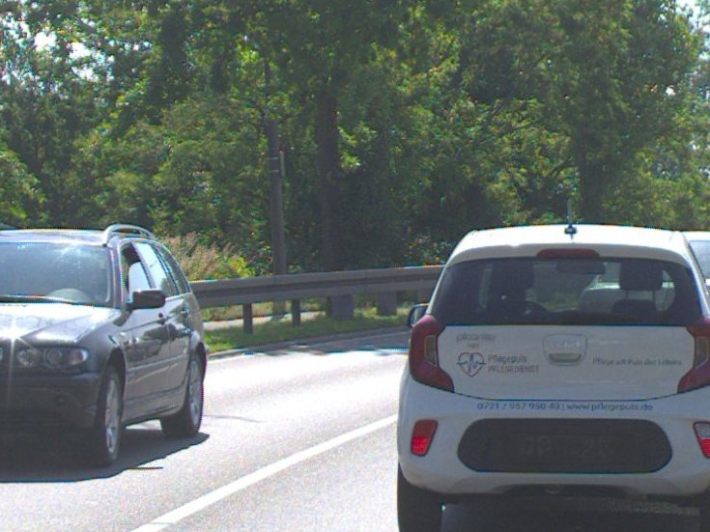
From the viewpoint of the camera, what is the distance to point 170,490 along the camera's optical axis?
1820 centimetres

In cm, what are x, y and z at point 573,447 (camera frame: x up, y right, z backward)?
(-80, 97, -1469)

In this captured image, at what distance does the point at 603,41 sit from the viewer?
2341 inches

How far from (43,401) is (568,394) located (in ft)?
21.0

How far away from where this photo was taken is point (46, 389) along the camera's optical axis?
1978cm

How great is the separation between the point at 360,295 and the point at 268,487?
26.7m

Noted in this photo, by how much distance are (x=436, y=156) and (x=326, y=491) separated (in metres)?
41.2

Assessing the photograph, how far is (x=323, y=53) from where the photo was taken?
4540cm

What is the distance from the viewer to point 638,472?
1452 cm

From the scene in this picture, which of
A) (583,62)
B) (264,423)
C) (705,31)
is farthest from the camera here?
(705,31)

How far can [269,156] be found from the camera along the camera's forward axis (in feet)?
187

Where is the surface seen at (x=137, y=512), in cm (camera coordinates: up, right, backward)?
(-125, -111, -1697)

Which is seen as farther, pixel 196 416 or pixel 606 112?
pixel 606 112

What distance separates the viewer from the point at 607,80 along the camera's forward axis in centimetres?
6096

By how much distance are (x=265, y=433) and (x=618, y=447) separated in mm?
8211

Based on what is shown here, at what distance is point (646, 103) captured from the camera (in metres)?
60.5

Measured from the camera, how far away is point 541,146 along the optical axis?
62.6 meters

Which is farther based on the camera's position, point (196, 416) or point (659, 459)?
point (196, 416)

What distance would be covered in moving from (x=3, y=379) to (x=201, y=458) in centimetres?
134

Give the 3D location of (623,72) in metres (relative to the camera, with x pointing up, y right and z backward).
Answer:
(3.49, 4.88, -60.00)

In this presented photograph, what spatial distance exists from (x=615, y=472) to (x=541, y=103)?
4749 centimetres

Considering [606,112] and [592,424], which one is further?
[606,112]

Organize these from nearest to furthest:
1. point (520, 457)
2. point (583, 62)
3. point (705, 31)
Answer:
point (520, 457) < point (583, 62) < point (705, 31)
